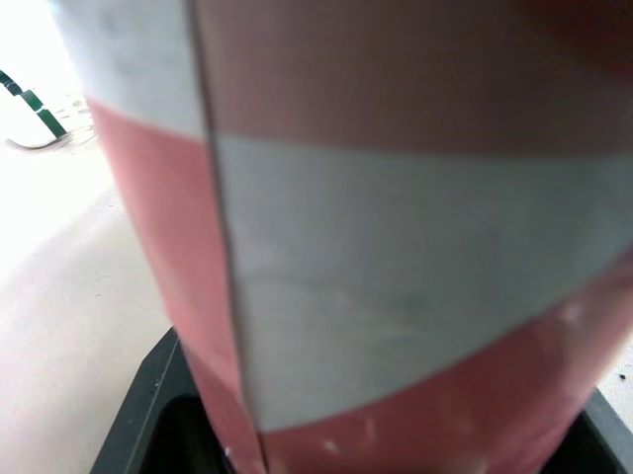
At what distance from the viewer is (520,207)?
0.080 metres

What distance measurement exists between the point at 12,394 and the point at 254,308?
75 mm

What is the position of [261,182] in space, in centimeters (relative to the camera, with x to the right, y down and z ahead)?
(-1.1, -1.1, 7.7)

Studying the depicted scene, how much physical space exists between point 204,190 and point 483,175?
0.058 m

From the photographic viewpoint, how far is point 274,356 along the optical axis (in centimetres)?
7.3

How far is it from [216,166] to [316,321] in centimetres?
3.8

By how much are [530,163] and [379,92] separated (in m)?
0.035

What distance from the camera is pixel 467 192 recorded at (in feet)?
0.247

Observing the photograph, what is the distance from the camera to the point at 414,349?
73 millimetres

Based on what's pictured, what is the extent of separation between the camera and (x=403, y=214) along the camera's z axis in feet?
0.241

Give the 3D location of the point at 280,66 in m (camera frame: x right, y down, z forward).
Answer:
(-0.007, -0.031, 0.070)

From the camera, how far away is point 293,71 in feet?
0.229

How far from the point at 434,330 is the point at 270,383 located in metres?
0.033

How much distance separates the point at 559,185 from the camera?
82 millimetres

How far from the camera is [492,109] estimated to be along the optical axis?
0.236 feet

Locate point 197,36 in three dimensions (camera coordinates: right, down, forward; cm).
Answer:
(-2.4, -3.9, 7.6)

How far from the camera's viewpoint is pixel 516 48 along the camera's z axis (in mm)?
69

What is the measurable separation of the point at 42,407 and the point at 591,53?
0.480 feet
